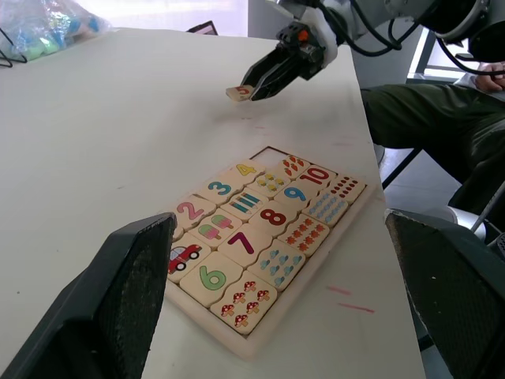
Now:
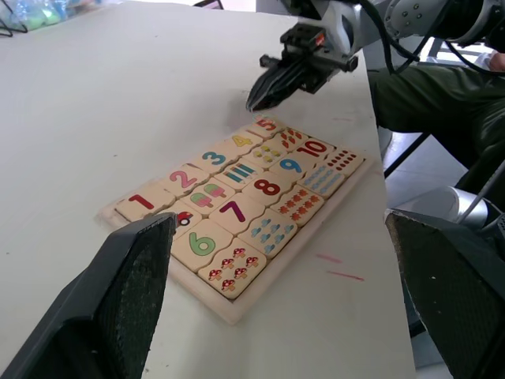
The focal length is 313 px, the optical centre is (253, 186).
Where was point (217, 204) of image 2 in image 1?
[225, 236]
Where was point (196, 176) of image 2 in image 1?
[202, 207]
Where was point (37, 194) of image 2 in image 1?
[44, 230]
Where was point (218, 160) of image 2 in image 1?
[224, 190]
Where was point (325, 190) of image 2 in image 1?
[330, 219]
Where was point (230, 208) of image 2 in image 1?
[238, 240]
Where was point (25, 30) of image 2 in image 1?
[25, 60]
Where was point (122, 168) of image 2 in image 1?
[128, 200]
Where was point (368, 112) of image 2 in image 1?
[366, 137]
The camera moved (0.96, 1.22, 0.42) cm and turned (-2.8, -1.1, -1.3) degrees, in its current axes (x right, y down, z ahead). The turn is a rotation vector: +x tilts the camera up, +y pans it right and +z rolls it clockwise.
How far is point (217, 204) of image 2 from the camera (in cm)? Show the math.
Match in image 1: (225, 236)
Lens distortion: small
Corrected for the turn = (225, 236) rotated by (2.8, 1.1, 1.3) degrees = (230, 220)
Disparity in y = 220 - 204 = 16 px
Pixels from centre = 220 - 186 = 34 px
Depth = (focal length · move down - pixels from centre · move ahead) / disparity = (313 · 1.22 - 34 · 0.42) / 16 = (381.86 - 14.28) / 16 = 367.58 / 16 = 23.0 cm
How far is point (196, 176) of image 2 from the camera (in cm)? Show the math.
Match in image 1: (202, 207)
Lens distortion: small
Corrected for the turn = (202, 207) rotated by (2.8, 1.1, 1.3) degrees = (208, 191)
Disparity in y = 191 - 176 = 15 px
Pixels from centre = 191 - 186 = 5 px
Depth = (focal length · move down - pixels from centre · move ahead) / disparity = (313 · 1.22 - 5 · 0.42) / 15 = (381.86 - 2.1) / 15 = 379.76 / 15 = 25.3 cm
